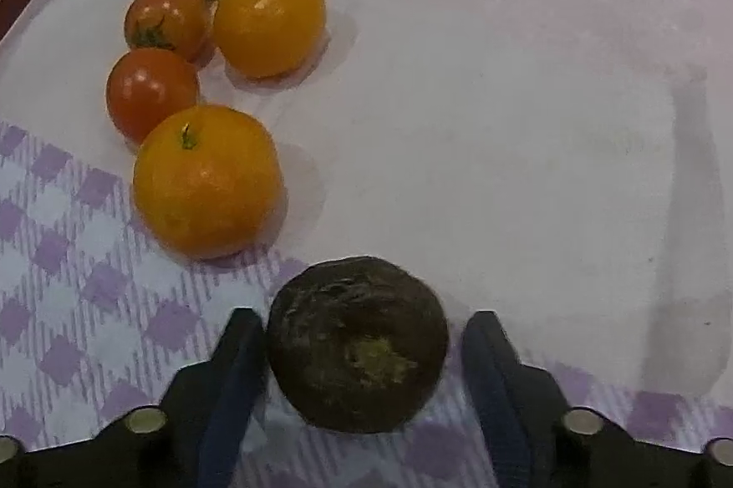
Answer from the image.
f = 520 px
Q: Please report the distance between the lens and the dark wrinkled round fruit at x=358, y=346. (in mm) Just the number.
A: 103
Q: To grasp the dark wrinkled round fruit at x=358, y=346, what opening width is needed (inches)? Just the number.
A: 1.5
